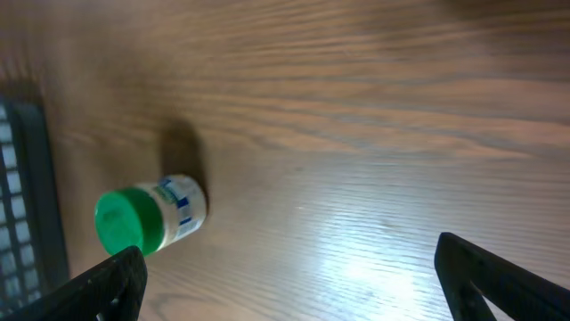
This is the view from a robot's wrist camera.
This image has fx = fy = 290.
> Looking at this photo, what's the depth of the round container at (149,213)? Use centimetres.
25 centimetres
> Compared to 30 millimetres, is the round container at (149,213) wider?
yep
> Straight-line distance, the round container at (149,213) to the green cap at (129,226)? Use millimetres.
19 millimetres
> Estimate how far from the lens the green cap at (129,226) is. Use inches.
10 inches
